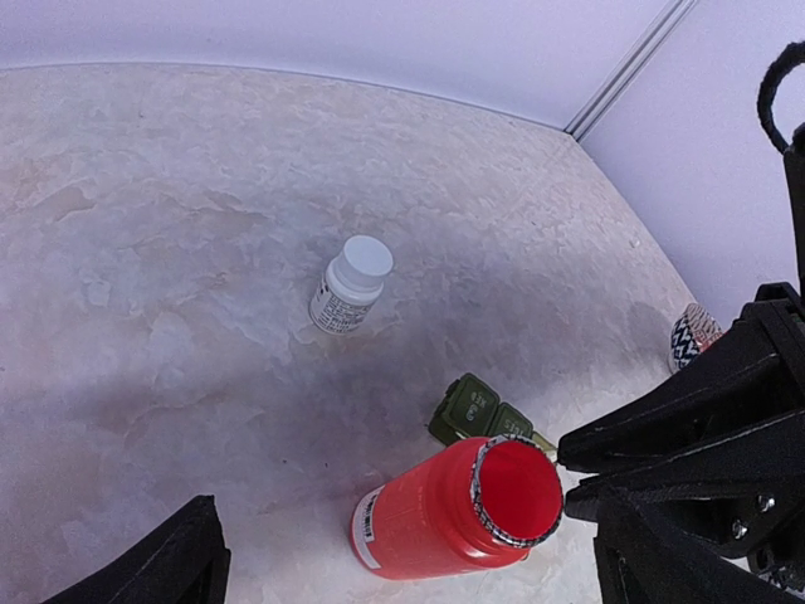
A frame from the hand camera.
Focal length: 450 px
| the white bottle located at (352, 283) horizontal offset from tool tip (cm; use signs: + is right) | -2.8 |
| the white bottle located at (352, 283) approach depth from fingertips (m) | 0.154 |
